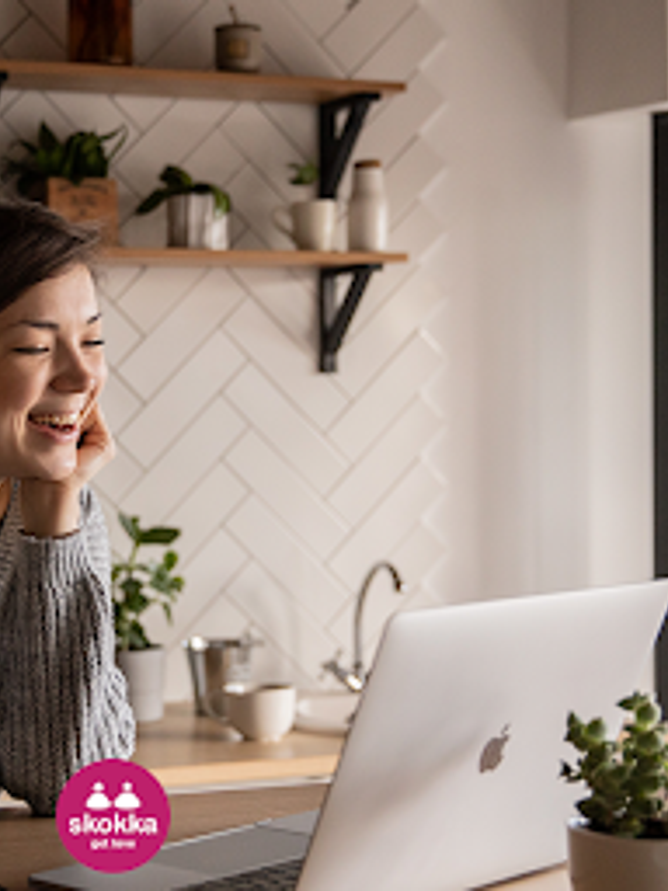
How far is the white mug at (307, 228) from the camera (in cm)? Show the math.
Edges: (274, 217), (339, 217)
True size ≈ 12.3 cm
Size in pixels = 339 - 274 = 65 px
Focal length ≈ 1550 px
Depth = focal length · true size / size in pixels = 1550 · 12.3 / 65 = 293.3 cm
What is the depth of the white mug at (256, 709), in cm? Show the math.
Edges: (225, 709), (295, 709)
True size ≈ 12.0 cm
Size in pixels = 295 - 225 = 70 px
Depth = focal length · true size / size in pixels = 1550 · 12.0 / 70 = 265.7 cm
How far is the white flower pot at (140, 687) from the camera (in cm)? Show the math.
Edges: (139, 649), (150, 721)
True size ≈ 13.2 cm
Size in pixels = √((150 - 139)² + (721 - 649)²) = 73 px
Depth = focal length · true size / size in pixels = 1550 · 13.2 / 73 = 280.3 cm
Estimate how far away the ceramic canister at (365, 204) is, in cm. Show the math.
Edges: (368, 158), (368, 251)
True size ≈ 17.9 cm
Size in pixels = 251 - 158 = 93 px
Depth = focal length · true size / size in pixels = 1550 · 17.9 / 93 = 298.3 cm
